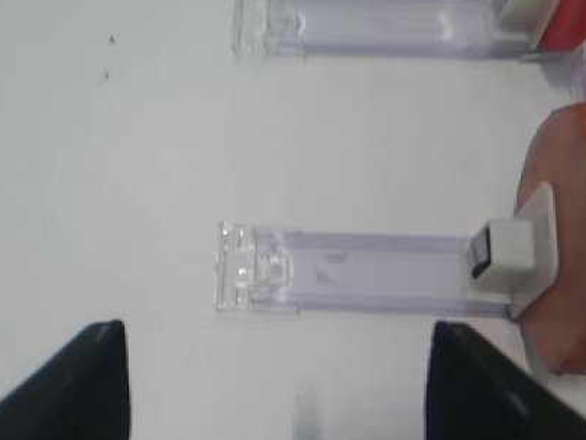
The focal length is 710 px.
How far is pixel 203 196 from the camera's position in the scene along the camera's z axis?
0.319 m

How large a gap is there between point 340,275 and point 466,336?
0.640 feet

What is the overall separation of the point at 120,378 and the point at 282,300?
0.188 metres

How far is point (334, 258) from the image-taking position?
0.308 m

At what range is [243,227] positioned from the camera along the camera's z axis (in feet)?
1.026

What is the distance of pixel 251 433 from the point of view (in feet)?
0.938

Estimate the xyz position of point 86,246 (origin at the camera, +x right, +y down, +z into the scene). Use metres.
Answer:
(-0.091, 0.012, 0.312)

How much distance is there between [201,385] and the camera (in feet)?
0.955

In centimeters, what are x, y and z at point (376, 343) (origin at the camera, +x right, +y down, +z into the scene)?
(3.4, 5.1, 29.6)

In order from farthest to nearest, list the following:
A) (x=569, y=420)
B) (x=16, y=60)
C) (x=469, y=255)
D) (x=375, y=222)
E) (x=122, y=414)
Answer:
(x=16, y=60) → (x=375, y=222) → (x=469, y=255) → (x=122, y=414) → (x=569, y=420)

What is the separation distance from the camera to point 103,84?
0.340 metres

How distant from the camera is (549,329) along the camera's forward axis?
0.256 m

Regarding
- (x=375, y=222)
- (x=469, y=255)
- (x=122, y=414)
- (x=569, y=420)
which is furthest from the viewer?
(x=375, y=222)

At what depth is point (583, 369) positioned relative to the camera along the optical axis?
0.242m

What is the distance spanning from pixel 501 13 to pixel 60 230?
0.222m

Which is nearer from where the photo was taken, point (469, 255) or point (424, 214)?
point (469, 255)

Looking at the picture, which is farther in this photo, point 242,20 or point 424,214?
point 242,20

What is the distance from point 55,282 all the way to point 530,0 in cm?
23.8

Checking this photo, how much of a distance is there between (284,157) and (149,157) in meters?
0.063

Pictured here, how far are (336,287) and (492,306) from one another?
6.4cm

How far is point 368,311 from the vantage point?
30.0 cm

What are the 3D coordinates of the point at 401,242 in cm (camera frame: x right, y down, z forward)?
(4.7, 1.0, 31.0)

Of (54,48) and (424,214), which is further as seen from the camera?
(54,48)
